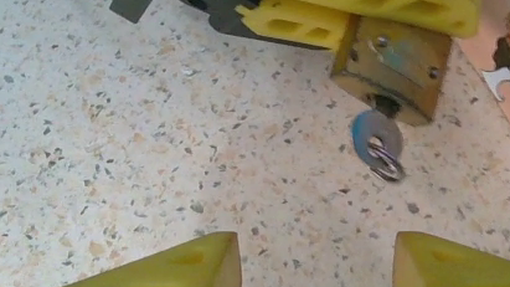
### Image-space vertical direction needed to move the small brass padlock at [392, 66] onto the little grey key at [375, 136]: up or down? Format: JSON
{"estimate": "down"}

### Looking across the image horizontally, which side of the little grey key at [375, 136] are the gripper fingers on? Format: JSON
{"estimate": "left"}

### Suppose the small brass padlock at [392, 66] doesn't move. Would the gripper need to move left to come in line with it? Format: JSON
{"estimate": false}

